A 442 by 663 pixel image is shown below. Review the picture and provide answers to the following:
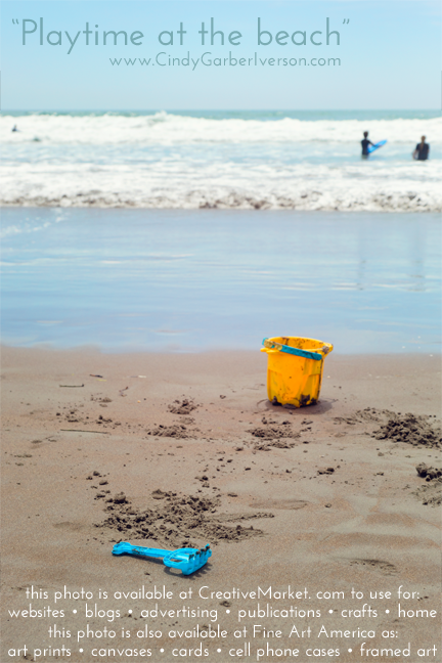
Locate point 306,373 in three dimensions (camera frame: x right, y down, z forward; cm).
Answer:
(62, 31, 454)

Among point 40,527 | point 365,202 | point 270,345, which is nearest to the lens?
point 40,527

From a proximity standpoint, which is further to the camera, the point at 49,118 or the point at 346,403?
the point at 49,118

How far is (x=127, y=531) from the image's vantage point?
2.94m

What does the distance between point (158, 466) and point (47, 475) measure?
63cm

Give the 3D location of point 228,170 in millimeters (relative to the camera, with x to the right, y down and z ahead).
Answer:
(252, -5285, 20359)

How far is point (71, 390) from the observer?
16.1 ft

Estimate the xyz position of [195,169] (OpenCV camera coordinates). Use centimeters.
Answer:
(-83, -538, 2061)

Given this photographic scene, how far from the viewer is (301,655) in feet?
7.32

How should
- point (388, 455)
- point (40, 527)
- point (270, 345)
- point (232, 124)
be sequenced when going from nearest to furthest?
1. point (40, 527)
2. point (388, 455)
3. point (270, 345)
4. point (232, 124)

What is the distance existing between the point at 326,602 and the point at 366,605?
156 millimetres

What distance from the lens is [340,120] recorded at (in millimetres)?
56844

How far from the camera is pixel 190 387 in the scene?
16.3 ft

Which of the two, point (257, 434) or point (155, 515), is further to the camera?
point (257, 434)

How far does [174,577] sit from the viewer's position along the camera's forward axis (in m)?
2.59

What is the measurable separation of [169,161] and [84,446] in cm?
2044

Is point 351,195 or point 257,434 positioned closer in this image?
point 257,434

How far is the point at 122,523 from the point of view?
3.00 meters

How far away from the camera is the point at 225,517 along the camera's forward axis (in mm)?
3068

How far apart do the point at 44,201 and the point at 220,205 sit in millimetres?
4640

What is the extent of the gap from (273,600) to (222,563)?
1.01ft

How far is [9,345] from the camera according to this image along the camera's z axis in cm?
588

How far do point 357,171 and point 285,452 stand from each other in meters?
17.9
